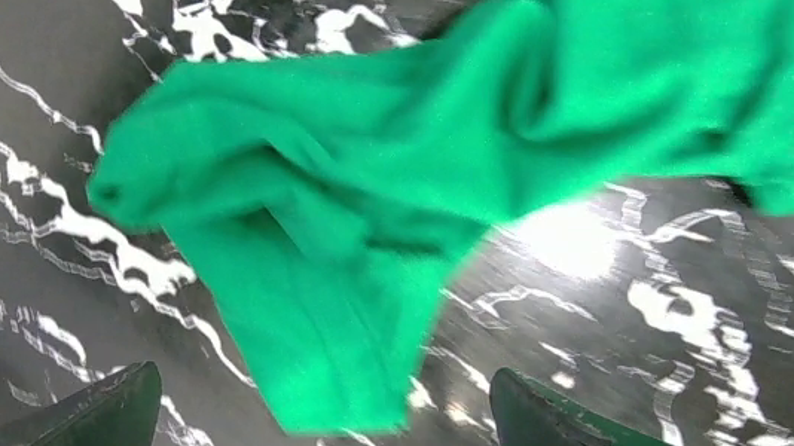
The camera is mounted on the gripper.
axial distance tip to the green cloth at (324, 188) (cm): 7.2
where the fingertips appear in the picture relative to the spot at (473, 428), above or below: above
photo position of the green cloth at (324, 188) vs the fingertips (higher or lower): higher
